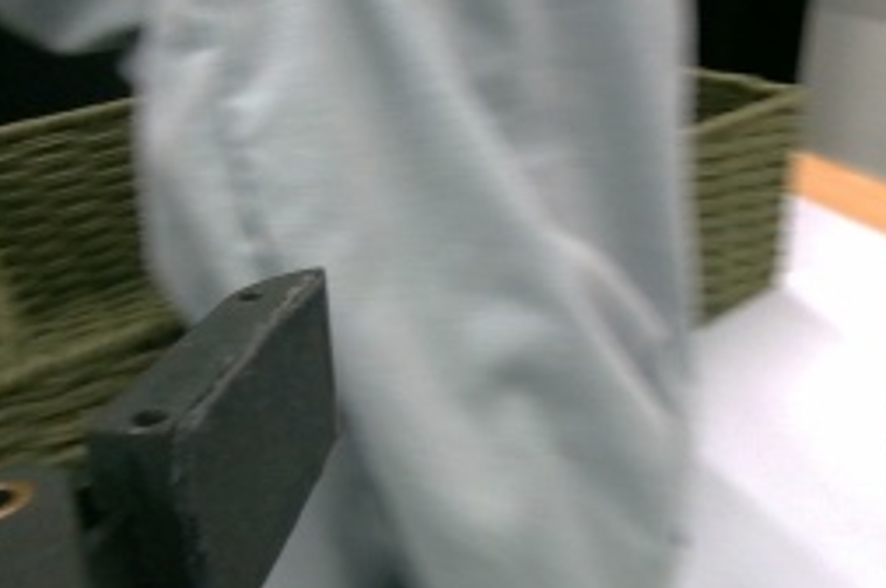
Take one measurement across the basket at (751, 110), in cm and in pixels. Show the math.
Real size ≈ 12.8 cm
Edges: (713, 315), (752, 80)
Apparent size = sqrt((752 - 713)^2 + (315 - 80)^2) = 238 px
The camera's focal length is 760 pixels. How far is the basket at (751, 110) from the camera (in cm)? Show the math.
Depth = focal length * real size / apparent size = 760 * 12.8 / 238 = 40.9 cm
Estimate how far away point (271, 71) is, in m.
0.201
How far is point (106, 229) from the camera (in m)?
0.454
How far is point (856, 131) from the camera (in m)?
1.686
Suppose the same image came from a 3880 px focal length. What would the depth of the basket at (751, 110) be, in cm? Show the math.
Depth = focal length * real size / apparent size = 3880 * 12.8 / 238 = 208.7 cm
